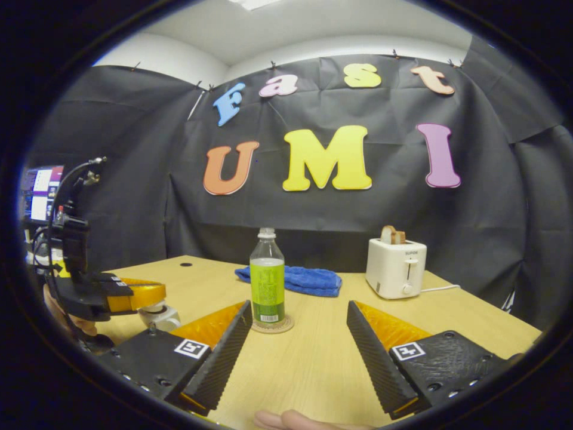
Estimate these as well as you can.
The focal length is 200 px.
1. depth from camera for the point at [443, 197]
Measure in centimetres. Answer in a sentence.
The estimated depth of the point at [443, 197] from the camera is 49.7 centimetres.
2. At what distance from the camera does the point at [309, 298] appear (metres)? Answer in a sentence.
From the lens, the point at [309, 298] is about 0.442 metres away.
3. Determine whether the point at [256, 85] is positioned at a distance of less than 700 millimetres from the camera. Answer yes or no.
no
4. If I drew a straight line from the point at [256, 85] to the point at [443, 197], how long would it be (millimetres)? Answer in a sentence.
The segment joining the point at [256, 85] and the point at [443, 197] has a length of 1298 millimetres.
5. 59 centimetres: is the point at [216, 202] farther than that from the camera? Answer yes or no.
yes
